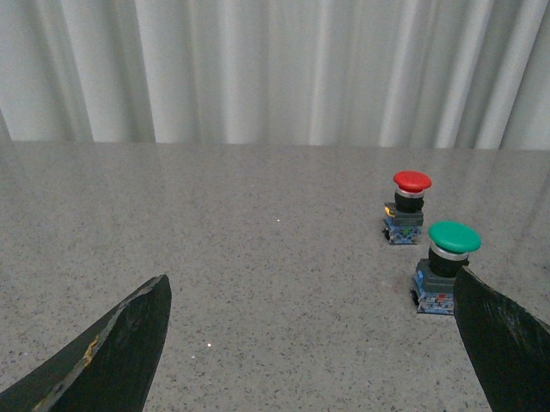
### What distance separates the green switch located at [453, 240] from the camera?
260 millimeters.

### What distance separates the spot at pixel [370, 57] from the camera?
613 millimeters.

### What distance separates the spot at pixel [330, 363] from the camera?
251 millimeters.

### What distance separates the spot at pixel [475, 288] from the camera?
89 millimeters.

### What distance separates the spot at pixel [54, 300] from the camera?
304 millimeters.

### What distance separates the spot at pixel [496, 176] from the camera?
555 millimeters.

